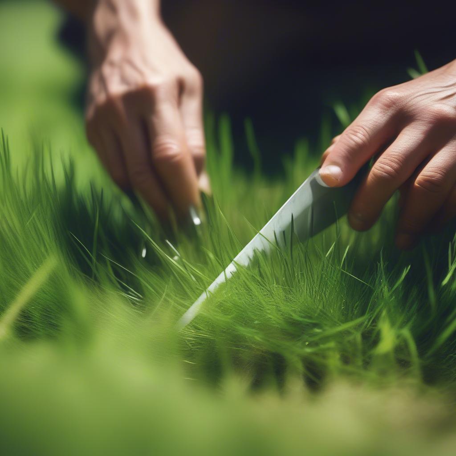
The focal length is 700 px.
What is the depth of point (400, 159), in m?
0.442
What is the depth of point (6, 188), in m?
0.475
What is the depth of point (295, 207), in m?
0.446
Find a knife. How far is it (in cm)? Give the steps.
Location: (278, 228)
Endpoints: (177, 323), (363, 167)
Size in pixels = √((363 - 177)² + (323 - 167)²) = 243 px
Actual size ≈ 15.5 cm
Depth = focal length · actual size / size in pixels = 700 · 15.5 / 243 = 44.7 cm
